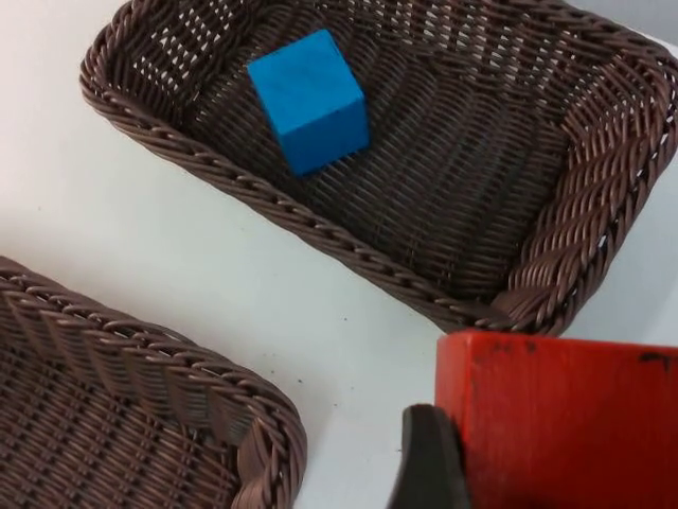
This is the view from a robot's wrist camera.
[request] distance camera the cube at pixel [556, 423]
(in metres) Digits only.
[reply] 0.099
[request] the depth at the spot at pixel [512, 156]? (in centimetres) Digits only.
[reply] 38.3
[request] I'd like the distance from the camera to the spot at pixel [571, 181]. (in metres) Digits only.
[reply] 0.364
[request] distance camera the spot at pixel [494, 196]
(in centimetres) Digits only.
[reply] 37.3
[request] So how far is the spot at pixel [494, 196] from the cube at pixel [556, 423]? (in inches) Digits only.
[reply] 11.3
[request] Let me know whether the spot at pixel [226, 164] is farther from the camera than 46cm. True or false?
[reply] False.
